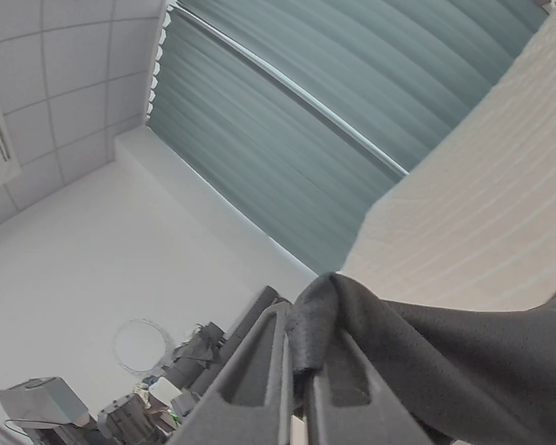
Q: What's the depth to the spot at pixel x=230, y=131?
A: 2.36 metres
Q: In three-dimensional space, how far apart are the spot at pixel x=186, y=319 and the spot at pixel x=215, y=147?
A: 1.73 metres
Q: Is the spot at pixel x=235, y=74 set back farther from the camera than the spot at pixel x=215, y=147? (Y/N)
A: N
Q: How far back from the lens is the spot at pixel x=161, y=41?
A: 2.11 metres
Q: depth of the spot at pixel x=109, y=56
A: 1.82 metres
